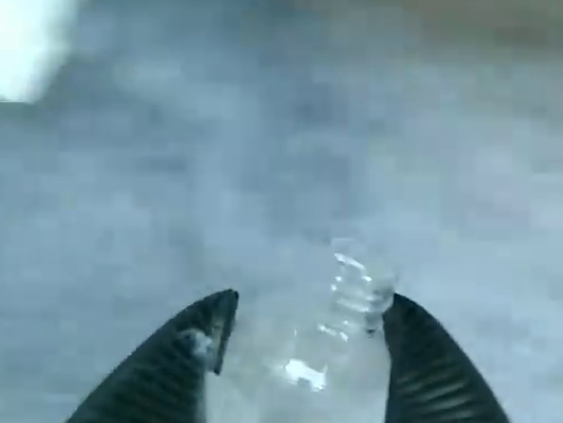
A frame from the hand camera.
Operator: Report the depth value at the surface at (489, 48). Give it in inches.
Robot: 4.9 inches.
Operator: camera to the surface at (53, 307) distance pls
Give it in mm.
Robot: 162 millimetres.
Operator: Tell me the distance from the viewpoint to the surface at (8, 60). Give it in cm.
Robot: 11.7 centimetres.
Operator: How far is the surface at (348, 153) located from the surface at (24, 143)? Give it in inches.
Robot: 3.4 inches.
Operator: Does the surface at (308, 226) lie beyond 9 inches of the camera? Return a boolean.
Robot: False
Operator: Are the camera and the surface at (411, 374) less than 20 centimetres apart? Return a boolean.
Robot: True
